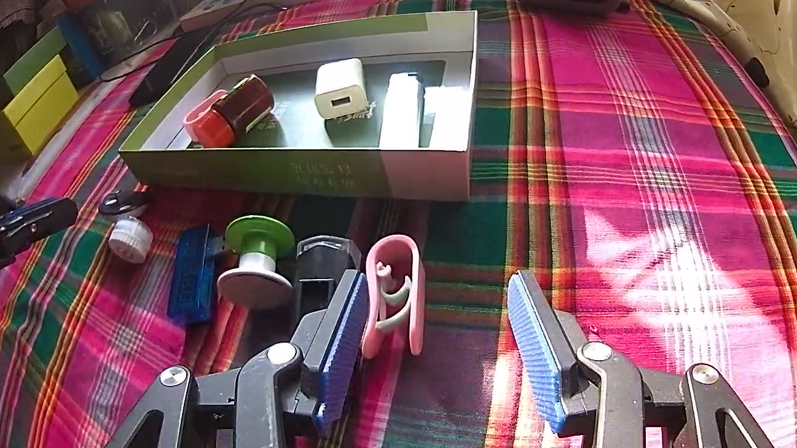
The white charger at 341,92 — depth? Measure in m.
around 0.230 m
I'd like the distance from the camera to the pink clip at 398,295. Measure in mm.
around 143 mm
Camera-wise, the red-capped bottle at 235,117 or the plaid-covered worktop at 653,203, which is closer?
the plaid-covered worktop
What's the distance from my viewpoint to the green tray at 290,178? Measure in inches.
around 7.4 in
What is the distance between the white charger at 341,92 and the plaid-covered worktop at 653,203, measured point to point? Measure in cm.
around 19.3 cm
